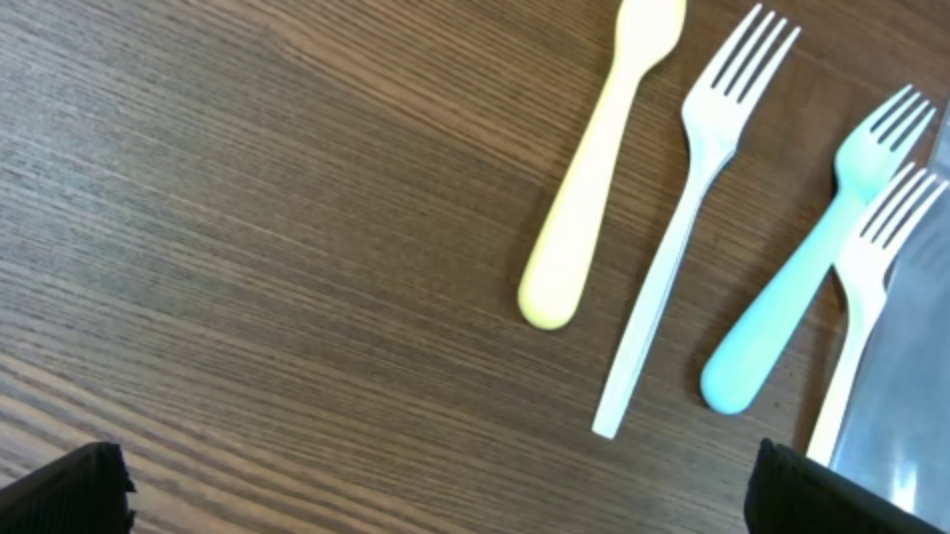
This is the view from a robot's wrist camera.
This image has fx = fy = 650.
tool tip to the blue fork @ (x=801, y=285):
20.8 centimetres
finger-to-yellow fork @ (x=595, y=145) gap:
16.9 centimetres
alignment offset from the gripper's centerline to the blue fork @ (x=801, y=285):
right: 13.9 centimetres; down: 5.1 centimetres
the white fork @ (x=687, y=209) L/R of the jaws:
right
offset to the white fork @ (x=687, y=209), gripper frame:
right: 9.3 centimetres; down: 2.4 centimetres; forward: 15.6 centimetres
